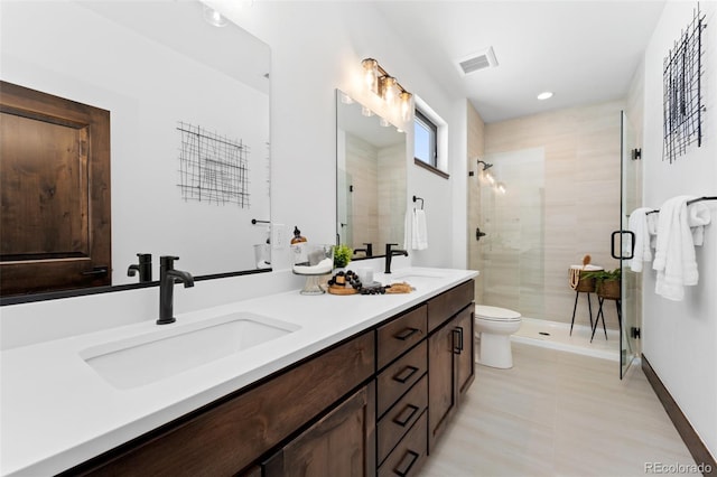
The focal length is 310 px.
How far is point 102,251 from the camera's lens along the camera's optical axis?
0.85 metres

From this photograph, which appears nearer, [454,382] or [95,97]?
[95,97]

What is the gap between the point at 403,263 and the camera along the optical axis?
2.37 metres

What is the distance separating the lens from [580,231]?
343 cm

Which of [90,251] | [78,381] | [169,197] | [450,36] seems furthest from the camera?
[450,36]

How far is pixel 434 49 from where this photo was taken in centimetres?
243

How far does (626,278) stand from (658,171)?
81 centimetres

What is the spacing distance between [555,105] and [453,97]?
122 centimetres

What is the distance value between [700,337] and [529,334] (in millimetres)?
1896

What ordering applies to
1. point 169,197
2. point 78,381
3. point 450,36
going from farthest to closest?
point 450,36, point 169,197, point 78,381

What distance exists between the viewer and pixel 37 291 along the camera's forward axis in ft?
2.48

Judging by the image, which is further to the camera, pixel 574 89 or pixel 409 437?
pixel 574 89

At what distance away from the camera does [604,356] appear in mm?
2758

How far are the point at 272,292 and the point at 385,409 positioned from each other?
0.64 metres

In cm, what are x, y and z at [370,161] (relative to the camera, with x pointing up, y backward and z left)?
(50, -200, -8)

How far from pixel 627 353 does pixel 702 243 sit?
52.2 inches

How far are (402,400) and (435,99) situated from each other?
103 inches

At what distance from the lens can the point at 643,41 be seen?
2.33m

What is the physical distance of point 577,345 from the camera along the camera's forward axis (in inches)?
117

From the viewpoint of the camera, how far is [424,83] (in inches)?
106

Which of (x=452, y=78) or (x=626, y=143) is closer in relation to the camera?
(x=626, y=143)

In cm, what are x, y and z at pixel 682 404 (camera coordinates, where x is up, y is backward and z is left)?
(-90, -168, -176)

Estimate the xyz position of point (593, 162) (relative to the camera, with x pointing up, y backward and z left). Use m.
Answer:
(0.83, -3.38, -2.56)
